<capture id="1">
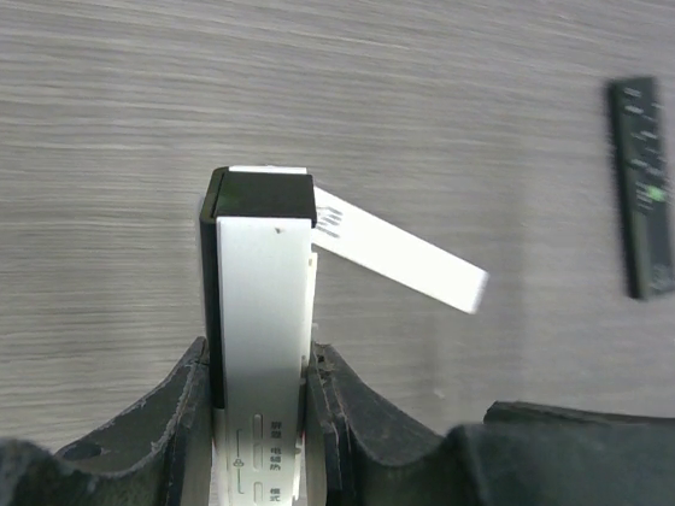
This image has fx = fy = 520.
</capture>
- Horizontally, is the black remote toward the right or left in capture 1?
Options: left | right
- right
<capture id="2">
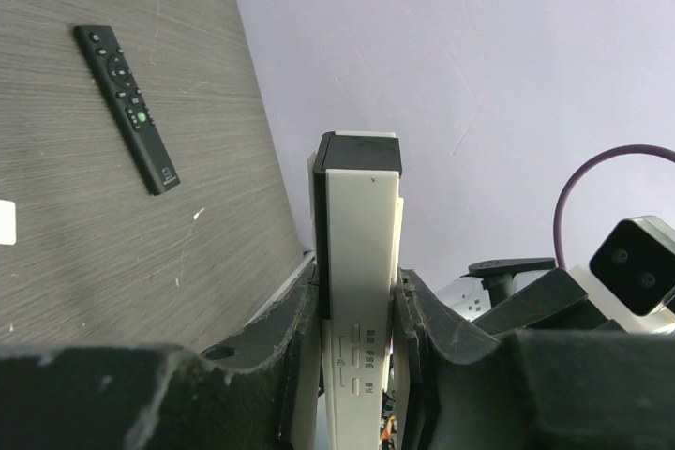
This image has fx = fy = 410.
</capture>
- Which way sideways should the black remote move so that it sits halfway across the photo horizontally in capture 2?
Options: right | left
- right
